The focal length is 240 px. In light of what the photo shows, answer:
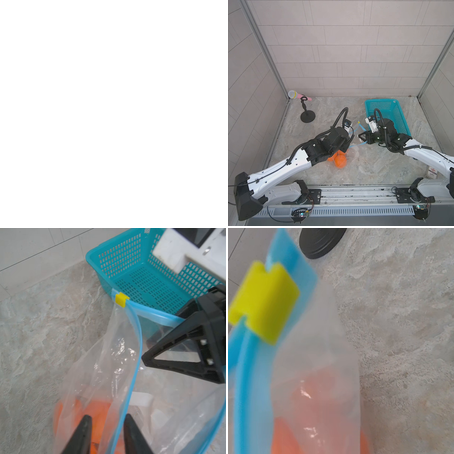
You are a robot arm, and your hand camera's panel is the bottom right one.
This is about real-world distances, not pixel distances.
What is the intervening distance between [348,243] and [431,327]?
0.798 feet

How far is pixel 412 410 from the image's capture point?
259 millimetres

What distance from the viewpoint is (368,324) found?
0.35 m

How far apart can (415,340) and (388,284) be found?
101 mm

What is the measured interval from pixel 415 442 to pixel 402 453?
0.02 m

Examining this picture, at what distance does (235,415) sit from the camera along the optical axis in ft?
0.22

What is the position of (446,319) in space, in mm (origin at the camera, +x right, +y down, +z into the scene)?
(125, -22, 279)

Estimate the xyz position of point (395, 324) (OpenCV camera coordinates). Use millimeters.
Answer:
(74, -19, 321)

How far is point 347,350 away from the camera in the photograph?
14.04 inches

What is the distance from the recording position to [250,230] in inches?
26.54

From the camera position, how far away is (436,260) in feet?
1.06

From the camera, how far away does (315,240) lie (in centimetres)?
50.0

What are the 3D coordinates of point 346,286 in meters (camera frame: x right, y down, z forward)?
(0.011, -0.081, 0.416)

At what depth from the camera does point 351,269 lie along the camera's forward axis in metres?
0.43

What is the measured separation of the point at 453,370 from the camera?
0.816 ft

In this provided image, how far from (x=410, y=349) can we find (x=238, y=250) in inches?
21.62
